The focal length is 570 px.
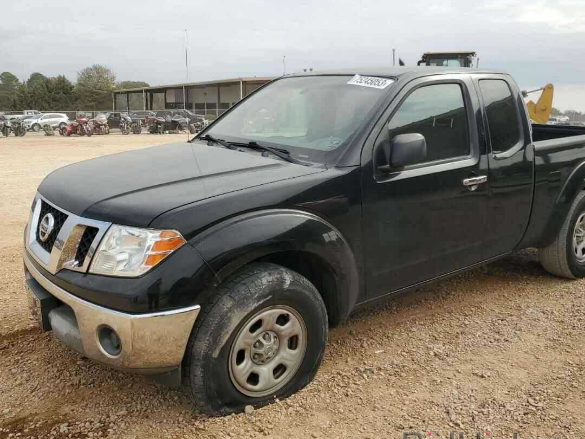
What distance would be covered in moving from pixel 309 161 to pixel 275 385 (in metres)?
1.27

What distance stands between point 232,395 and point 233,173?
1162mm

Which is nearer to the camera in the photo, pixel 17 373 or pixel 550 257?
pixel 17 373

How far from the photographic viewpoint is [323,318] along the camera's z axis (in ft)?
10.2

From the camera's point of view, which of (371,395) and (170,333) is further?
(371,395)

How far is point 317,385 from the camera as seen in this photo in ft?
10.7

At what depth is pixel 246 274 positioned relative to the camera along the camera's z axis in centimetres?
284

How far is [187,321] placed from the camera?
264 centimetres

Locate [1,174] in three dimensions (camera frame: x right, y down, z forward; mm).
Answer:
(-6599, -1011, 13158)

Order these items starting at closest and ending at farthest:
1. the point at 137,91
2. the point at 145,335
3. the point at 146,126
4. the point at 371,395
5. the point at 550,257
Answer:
the point at 145,335 < the point at 371,395 < the point at 550,257 < the point at 146,126 < the point at 137,91

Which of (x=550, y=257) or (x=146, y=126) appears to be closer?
(x=550, y=257)

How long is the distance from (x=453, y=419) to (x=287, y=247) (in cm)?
123

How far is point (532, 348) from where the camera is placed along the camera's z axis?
371 centimetres

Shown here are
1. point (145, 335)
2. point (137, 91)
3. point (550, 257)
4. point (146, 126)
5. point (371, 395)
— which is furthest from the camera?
point (137, 91)

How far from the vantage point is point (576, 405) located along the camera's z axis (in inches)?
119

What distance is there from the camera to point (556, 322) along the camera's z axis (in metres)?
4.14

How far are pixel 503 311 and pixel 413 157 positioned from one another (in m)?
1.81

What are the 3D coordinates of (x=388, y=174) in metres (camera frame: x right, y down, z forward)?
(0.56, -0.26, 3.33)

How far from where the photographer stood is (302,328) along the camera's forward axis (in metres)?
3.04

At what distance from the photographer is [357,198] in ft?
10.5

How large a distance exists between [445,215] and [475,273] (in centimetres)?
189

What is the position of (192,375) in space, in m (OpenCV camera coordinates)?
(-0.48, 0.75, 2.73)

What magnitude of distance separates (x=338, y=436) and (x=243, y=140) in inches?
78.8
